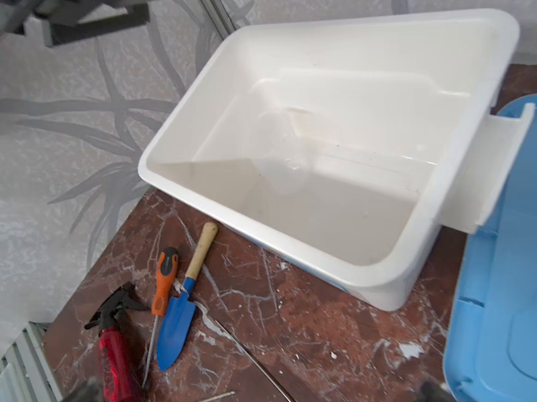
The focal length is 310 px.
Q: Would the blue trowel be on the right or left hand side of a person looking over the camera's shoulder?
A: left
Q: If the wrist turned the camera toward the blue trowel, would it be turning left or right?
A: left
